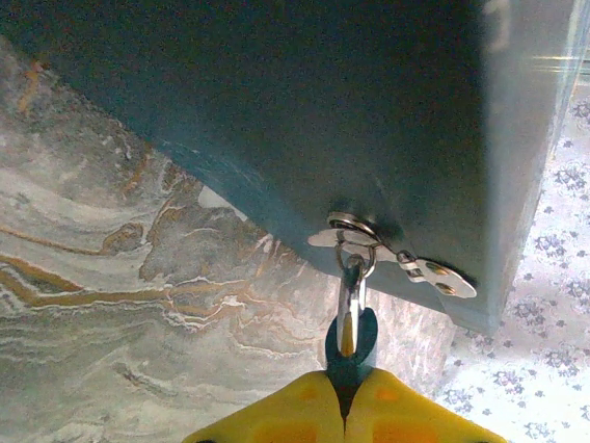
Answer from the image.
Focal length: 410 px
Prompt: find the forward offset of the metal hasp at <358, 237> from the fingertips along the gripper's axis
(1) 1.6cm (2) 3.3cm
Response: 1

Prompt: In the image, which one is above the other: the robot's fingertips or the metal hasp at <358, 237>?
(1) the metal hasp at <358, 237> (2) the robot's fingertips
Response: 1

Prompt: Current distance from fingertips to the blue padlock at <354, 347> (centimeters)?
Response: 1.4cm

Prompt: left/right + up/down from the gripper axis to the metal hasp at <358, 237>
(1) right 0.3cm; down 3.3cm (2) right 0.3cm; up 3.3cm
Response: 2

